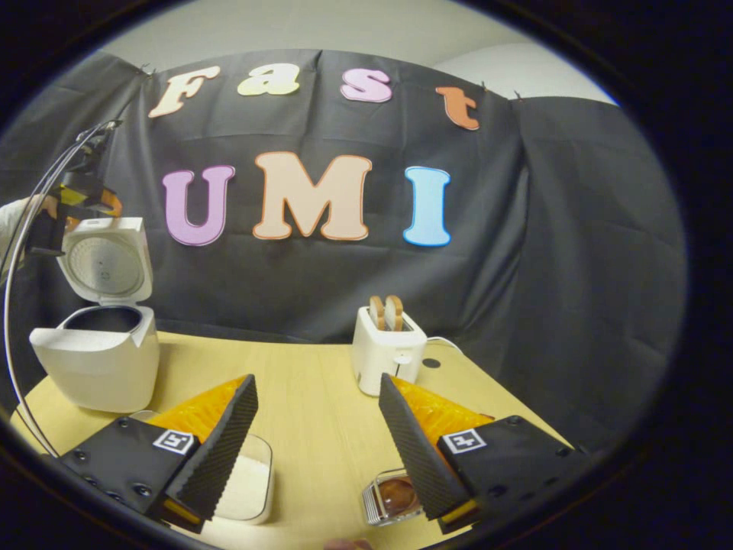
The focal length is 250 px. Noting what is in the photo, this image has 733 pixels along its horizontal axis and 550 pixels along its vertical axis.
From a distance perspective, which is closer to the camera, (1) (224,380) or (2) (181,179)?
(1) (224,380)

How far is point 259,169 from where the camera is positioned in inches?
25.18

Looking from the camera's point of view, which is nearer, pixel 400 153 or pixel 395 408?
pixel 395 408

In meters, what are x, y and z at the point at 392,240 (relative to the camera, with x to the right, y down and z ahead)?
(0.087, -0.126, 0.781)

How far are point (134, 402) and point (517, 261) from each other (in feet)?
4.02

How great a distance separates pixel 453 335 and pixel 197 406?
927mm

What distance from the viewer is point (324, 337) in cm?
79.3

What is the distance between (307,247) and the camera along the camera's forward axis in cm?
72.9

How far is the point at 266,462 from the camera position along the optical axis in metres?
0.24

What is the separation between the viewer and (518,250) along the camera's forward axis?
86.1 cm

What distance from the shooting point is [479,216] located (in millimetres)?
821

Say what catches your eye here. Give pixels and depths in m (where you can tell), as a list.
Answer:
- clear holder (390, 496)
- yellow table (308, 382): 0.494 m
- white toaster (385, 347): 0.444 m
- rice cooker (98, 359)

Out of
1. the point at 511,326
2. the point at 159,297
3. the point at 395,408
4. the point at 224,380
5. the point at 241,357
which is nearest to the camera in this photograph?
the point at 395,408

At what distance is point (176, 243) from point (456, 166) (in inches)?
40.46

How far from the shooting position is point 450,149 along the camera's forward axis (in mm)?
771

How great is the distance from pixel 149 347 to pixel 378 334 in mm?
455

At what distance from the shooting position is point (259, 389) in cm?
43.3

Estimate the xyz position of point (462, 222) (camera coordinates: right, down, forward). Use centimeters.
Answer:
(35.0, -21.0, 81.7)
